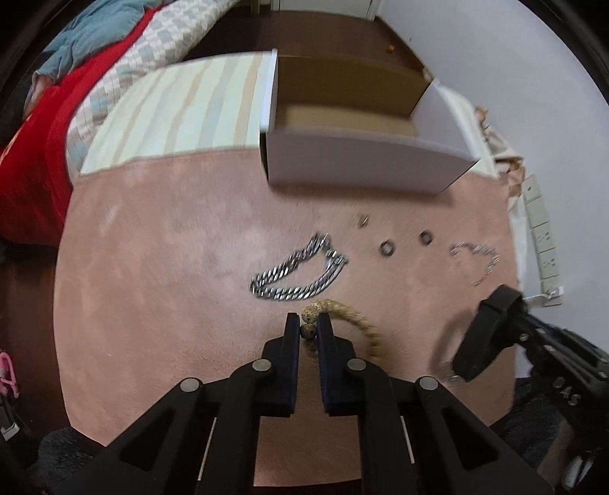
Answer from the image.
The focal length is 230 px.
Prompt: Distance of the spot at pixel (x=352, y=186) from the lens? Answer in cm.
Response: The camera is 24.4 cm from the spot at pixel (x=352, y=186).

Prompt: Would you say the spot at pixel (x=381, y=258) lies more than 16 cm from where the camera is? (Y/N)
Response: Y

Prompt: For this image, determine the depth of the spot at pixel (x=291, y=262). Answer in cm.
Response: 21.8 cm, roughly.

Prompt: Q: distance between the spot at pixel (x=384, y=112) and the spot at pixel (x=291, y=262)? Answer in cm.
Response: Approximately 25.6 cm.

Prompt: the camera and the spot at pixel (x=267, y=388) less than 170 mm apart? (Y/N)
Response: Y

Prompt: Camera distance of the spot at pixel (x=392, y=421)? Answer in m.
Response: Somewhere near 0.049 m.

